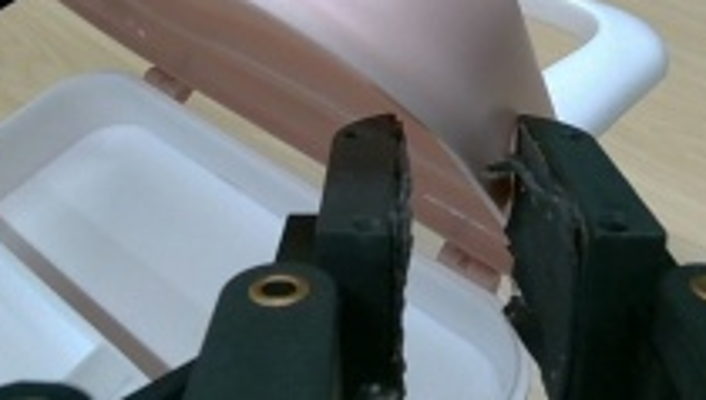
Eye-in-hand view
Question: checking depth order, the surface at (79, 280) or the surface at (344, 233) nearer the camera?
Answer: The surface at (344, 233)

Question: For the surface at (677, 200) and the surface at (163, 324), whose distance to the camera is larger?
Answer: The surface at (677, 200)

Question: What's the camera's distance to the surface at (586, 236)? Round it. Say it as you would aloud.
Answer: Three inches

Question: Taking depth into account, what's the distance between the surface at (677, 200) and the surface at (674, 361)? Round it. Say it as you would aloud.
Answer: Thirteen inches

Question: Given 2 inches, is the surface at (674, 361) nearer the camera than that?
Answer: No

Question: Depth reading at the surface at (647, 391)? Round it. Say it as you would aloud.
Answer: Three inches

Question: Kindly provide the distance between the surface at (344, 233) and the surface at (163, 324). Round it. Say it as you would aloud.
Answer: Eight inches

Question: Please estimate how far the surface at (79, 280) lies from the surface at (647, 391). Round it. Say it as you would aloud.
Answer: Nine inches

